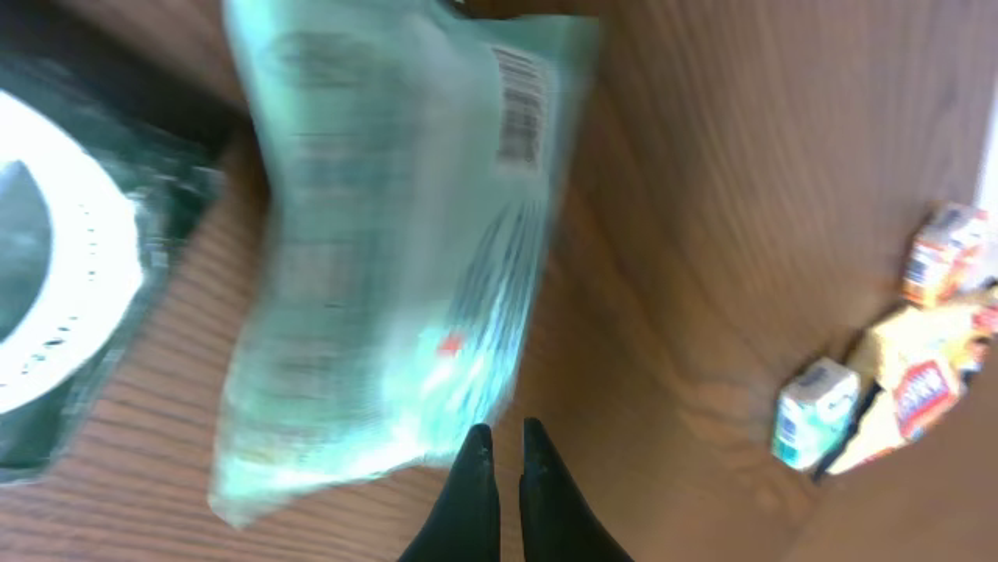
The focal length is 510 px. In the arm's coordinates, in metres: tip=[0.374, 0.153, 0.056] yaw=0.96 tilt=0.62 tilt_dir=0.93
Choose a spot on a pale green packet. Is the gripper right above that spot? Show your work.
Pale green packet: pixel (414, 100)
Going straight down, the gripper lands at: (394, 357)
Offset right in the image: about 0.011 m
Offset up in the image: about 0.060 m
Image right, in the arm's axes = (cos(yaw), sin(yaw)) = (cos(0.96), sin(0.96)) = (0.574, 0.819)
Image up, in the arm's axes = (-sin(yaw), cos(yaw)) = (-0.819, 0.574)
Move = offset right * image right + offset up * image up = 0.011 * (0.574, 0.819) + 0.060 * (-0.819, 0.574) = (-0.043, 0.043) m
Target = tip + move = (0.374, 0.153) + (-0.043, 0.043) = (0.331, 0.196) m
Length of the move = sqrt((-0.043)^2 + 0.043^2) = 0.061 m
Lined up (within 0.02 m)? 0.061 >= 0.02, so no
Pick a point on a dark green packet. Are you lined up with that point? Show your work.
Dark green packet: pixel (150, 127)
Going straight down, the gripper lands at: (394, 357)
Offset right in the image: about -0.037 m
Offset up in the image: about 0.057 m
Image right, in the arm's axes = (cos(yaw), sin(yaw)) = (cos(0.96), sin(0.96)) = (0.574, 0.819)
Image up, in the arm's axes = (-sin(yaw), cos(yaw)) = (-0.819, 0.574)
Move = offset right * image right + offset up * image up = -0.037 * (0.574, 0.819) + 0.057 * (-0.819, 0.574) = (-0.068, 0.002) m
Target = tip + move = (0.374, 0.153) + (-0.068, 0.002) = (0.306, 0.155) m
Length of the move = sqrt((-0.068)^2 + 0.002^2) = 0.068 m
Lined up (within 0.02 m)? 0.068 >= 0.02, so no
